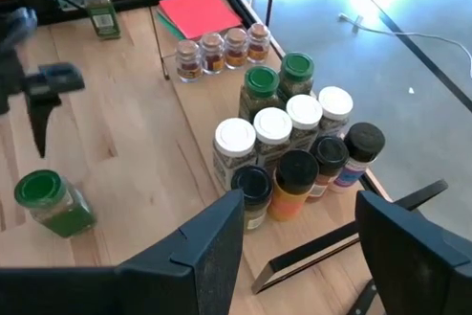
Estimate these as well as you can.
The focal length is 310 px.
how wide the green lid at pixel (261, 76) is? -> 0.042 m
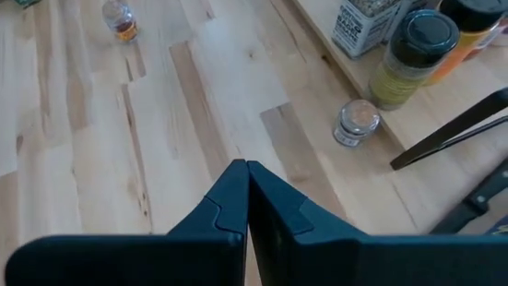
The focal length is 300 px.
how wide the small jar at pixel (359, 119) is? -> 0.040 m
